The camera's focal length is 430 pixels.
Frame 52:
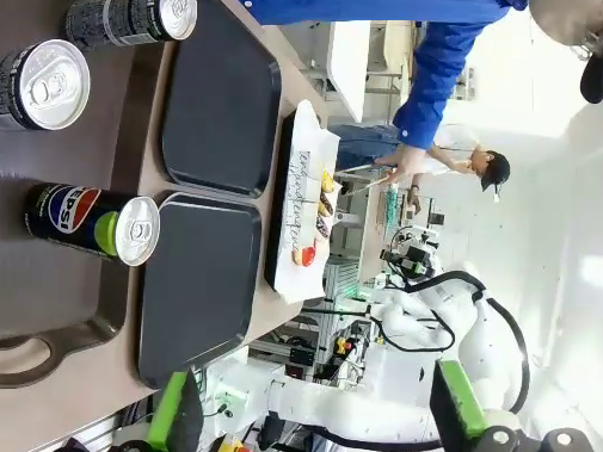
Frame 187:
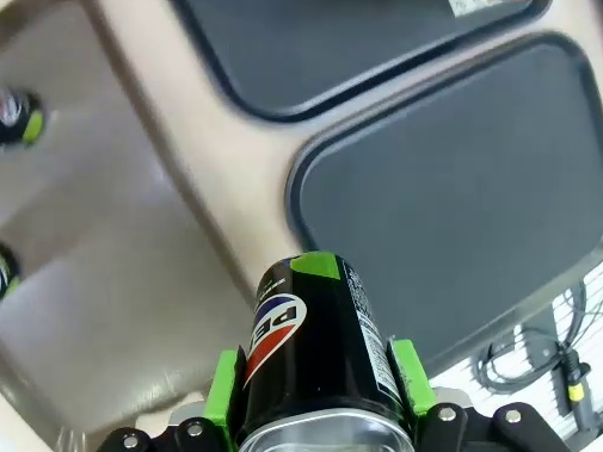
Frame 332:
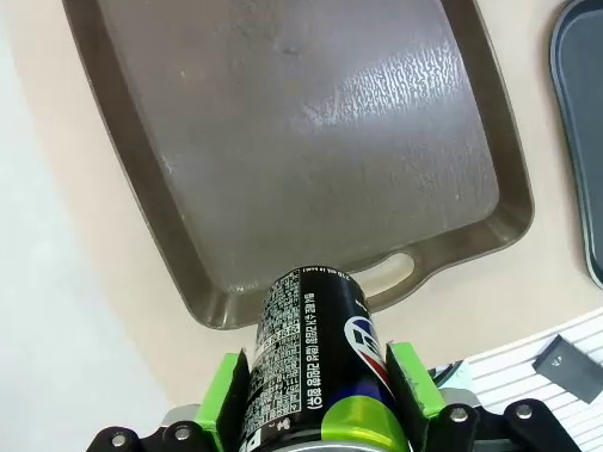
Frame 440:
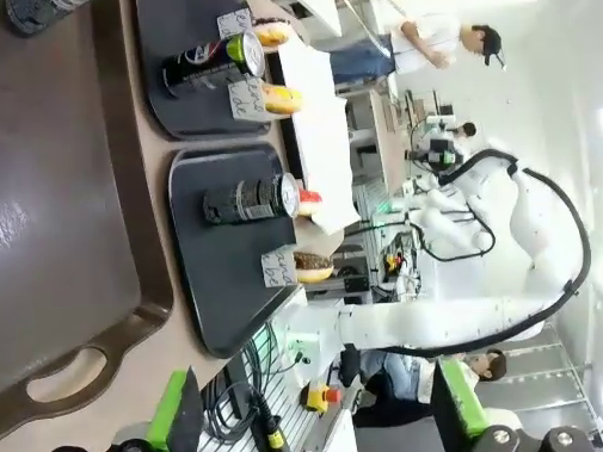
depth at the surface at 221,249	0.6 m
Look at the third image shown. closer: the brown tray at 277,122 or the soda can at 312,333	the soda can
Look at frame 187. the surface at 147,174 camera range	0.3 m
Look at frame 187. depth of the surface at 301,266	0.2 m
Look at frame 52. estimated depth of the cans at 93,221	0.3 m
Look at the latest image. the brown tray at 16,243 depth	0.3 m
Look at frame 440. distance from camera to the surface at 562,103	4.1 m
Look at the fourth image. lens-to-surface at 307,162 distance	0.8 m
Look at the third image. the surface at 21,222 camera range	0.4 m
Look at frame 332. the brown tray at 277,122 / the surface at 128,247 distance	0.2 m
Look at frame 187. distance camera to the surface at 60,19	0.3 m
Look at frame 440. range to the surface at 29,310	0.3 m
